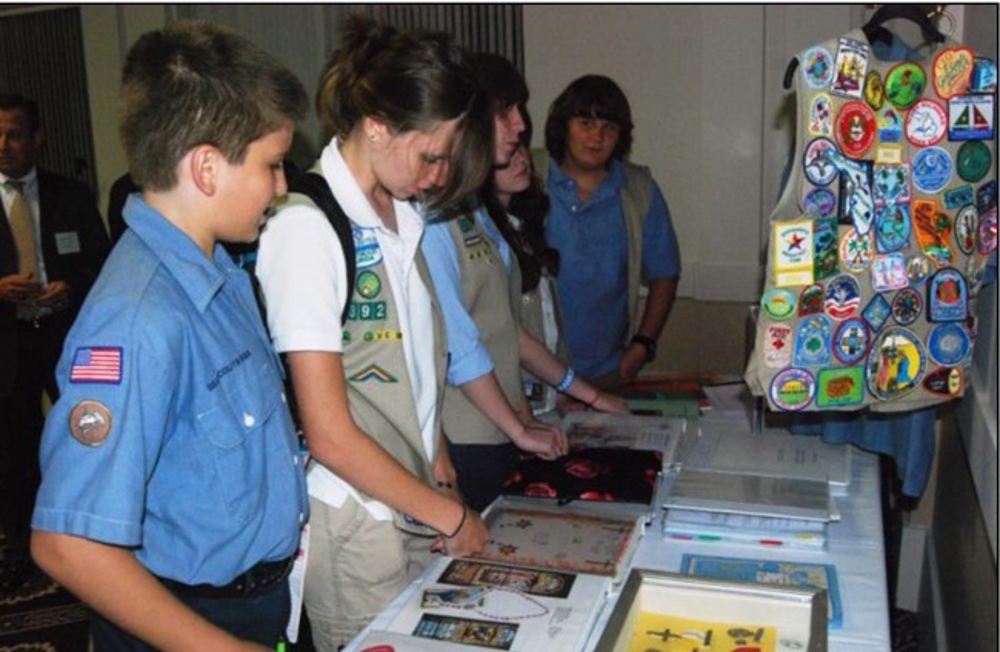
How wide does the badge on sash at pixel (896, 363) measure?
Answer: 0.08 m
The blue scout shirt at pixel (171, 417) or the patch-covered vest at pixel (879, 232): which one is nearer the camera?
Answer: the blue scout shirt
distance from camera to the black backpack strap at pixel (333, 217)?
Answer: 1.81 m
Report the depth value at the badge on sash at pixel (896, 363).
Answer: 2.14 m
